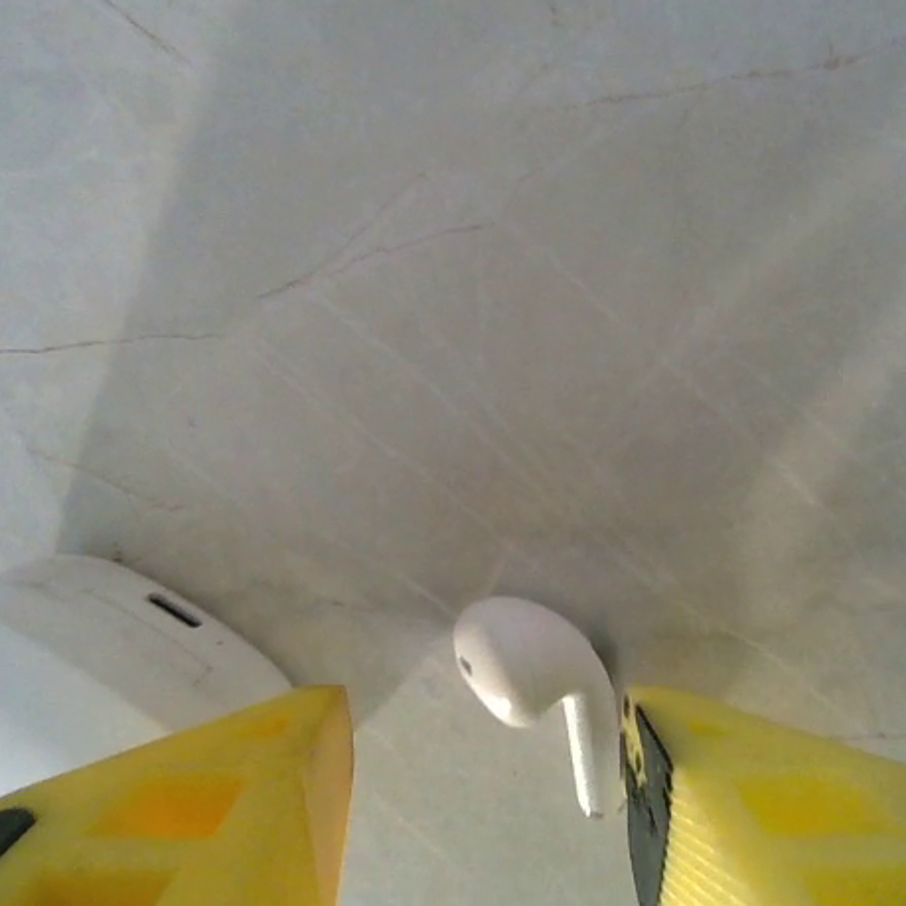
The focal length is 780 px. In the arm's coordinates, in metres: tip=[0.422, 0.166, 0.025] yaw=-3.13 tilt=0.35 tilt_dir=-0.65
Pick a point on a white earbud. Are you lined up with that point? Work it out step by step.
White earbud: pixel (524, 658)
Going straight down, the gripper lands at: (495, 705)
Offset right in the picture ~ 0.004 m
Offset up in the picture ~ 0.007 m
Picture right, in the arm's axes = (cos(yaw), sin(yaw)) = (cos(-3.13), sin(-3.13)) = (-1.000, -0.012)
Picture up, in the arm's axes = (-sin(yaw), cos(yaw)) = (0.012, -1.000)
Move = offset right * picture right + offset up * picture up = 0.004 * (-1.000, -0.012) + 0.007 * (0.012, -1.000) = (-0.004, -0.007) m
New position = tip + move = (0.422, 0.166) + (-0.004, -0.007) = (0.418, 0.159) m
Length of the move = sqrt((-0.004)**2 + (-0.007)**2) = 0.008 m
Lined up (within 0.02 m)? 0.008 < 0.02, so yes
